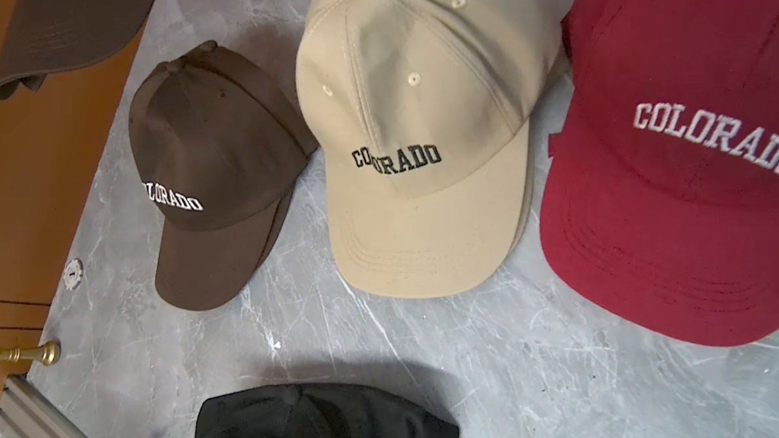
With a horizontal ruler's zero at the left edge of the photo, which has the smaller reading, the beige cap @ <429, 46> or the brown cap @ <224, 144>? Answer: The brown cap
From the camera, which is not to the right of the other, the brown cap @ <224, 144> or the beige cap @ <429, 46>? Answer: The brown cap
